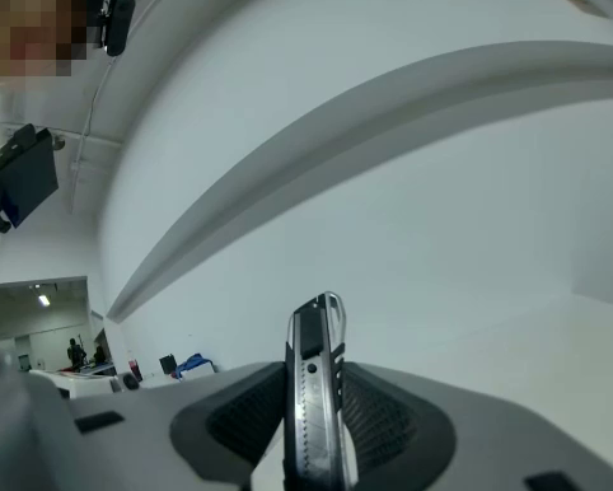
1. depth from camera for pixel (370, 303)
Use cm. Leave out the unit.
54.4
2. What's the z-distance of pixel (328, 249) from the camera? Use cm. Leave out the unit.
61.2
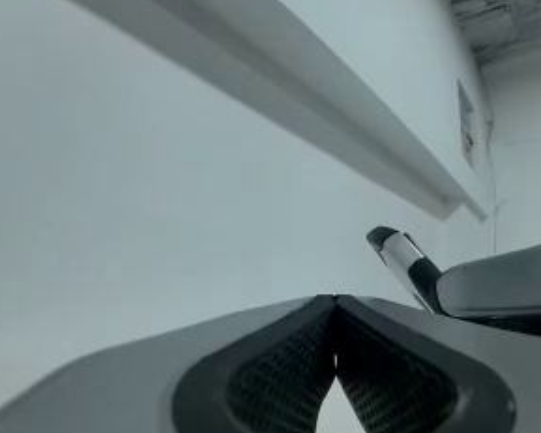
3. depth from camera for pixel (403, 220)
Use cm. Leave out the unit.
105.3
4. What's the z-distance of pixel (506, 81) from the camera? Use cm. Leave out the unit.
151.9
